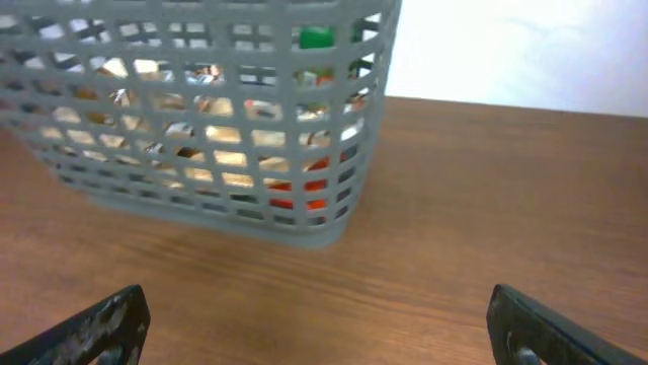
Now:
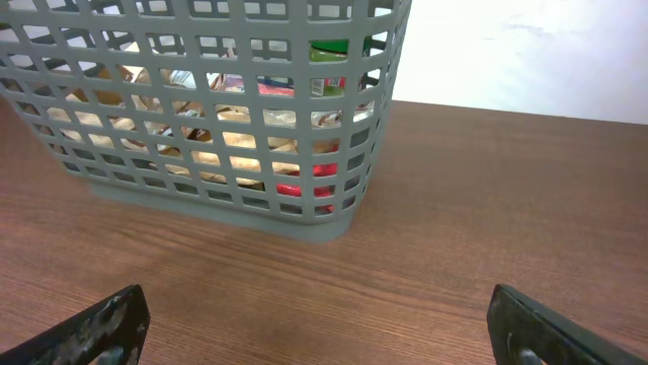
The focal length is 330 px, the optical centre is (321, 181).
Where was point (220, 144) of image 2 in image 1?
[212, 161]
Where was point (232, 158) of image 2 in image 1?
[224, 174]
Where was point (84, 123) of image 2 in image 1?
[77, 140]
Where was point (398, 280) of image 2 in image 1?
[390, 286]
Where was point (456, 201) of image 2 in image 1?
[448, 203]
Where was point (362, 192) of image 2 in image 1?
[355, 200]
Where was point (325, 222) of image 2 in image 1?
[318, 231]
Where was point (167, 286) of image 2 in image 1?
[166, 297]
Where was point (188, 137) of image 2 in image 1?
[181, 154]
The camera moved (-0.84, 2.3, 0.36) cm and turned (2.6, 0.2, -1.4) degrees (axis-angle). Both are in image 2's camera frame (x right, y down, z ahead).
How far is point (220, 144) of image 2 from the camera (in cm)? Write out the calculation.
In image 1: (212, 161)
Lens distortion: small
Corrected for the turn = (212, 161) rotated by (-2.6, -0.2, 1.4) degrees = (211, 173)
Shift in y = 173 − 144 = 29 px
Pixels from centre = 173 − 181 = -8 px
Depth = (focal length × move down − pixels from centre × move ahead) ÷ shift = (330 × 2.3 − (-8) × 0.36) ÷ 29 = (759 − (-2.88)) ÷ 29 = 761.88 ÷ 29 = 26.3 cm
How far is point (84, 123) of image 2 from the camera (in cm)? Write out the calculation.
In image 1: (77, 140)
Lens distortion: small
Corrected for the turn = (77, 140) rotated by (-2.6, -0.2, 1.4) degrees = (77, 149)
Shift in y = 149 − 123 = 26 px
Pixels from centre = 149 − 181 = -32 px
Depth = (focal length × move down − pixels from centre × move ahead) ÷ shift = (330 × 2.3 − (-32) × 0.36) ÷ 26 = (759 − (-11.52)) ÷ 26 = 770.52 ÷ 26 = 29.6 cm
